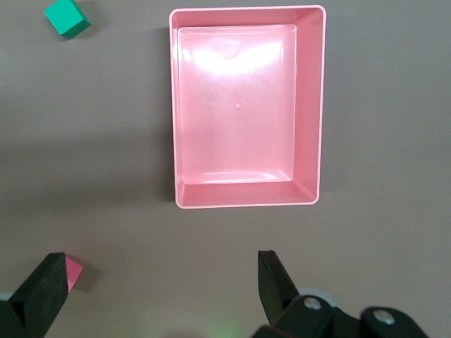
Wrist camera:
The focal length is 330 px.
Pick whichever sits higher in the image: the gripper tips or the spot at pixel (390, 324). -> In the image, the gripper tips appear higher than the spot at pixel (390, 324).
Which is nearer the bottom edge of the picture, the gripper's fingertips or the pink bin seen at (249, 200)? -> The gripper's fingertips are closer to the bottom edge than the pink bin seen at (249, 200).
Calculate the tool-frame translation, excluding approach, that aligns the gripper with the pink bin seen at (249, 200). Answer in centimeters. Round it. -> Shift 13 centimeters to the right and 10 centimeters down.
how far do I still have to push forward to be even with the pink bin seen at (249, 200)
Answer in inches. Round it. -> The pink bin seen at (249, 200): 16 inches.
